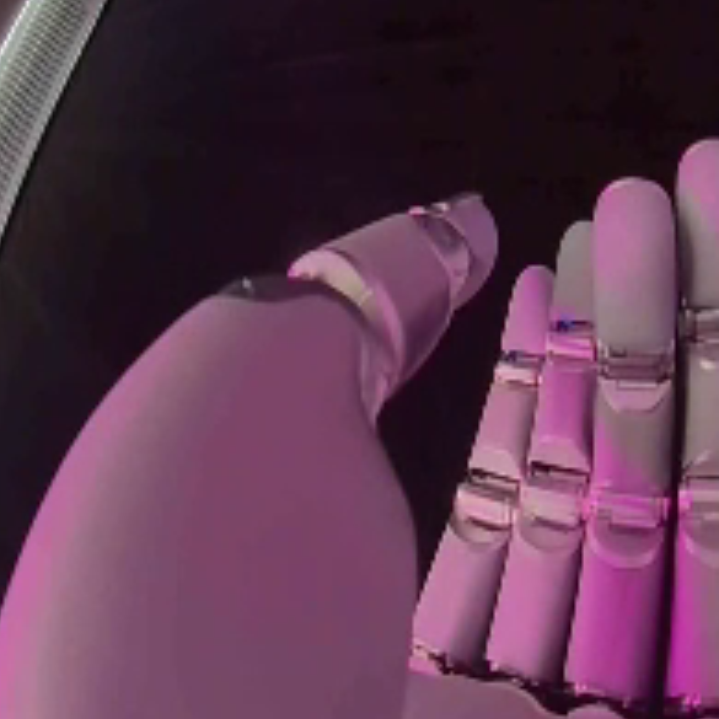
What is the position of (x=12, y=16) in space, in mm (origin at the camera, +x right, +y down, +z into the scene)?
(-1089, -860, 1214)

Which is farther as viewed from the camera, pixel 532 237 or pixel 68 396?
pixel 68 396

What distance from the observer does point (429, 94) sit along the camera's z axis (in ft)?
2.823

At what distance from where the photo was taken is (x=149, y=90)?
46.29 inches

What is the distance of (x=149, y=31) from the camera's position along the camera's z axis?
1261 millimetres

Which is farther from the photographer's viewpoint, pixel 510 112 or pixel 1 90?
pixel 1 90

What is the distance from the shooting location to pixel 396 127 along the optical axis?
0.866m

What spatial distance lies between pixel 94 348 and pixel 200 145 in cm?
42.5

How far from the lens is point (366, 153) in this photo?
2.869 ft

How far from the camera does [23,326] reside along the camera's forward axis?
44.48 inches

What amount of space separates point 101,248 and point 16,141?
0.597 meters

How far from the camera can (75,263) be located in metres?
1.103

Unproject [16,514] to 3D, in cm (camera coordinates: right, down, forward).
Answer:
(-81.1, 28.4, 99.8)

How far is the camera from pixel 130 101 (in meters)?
1.195

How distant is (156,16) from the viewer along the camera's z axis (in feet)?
4.167

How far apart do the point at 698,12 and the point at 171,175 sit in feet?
3.649

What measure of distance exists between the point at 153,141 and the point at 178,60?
8.10 inches

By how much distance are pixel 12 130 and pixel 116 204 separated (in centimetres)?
58.1

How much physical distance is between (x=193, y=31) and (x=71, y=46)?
0.574 meters

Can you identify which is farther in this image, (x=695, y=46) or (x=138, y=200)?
(x=138, y=200)

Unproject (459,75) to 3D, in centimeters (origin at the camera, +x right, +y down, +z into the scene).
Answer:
(17.8, -41.8, 84.9)
